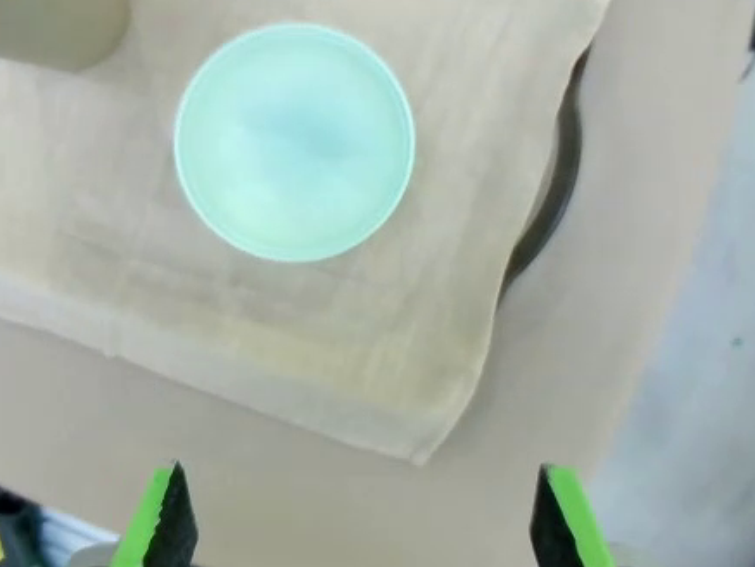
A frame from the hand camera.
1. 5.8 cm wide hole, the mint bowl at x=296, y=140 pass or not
no
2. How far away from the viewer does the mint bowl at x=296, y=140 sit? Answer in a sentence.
The mint bowl at x=296, y=140 appears at a camera distance of 303 mm.
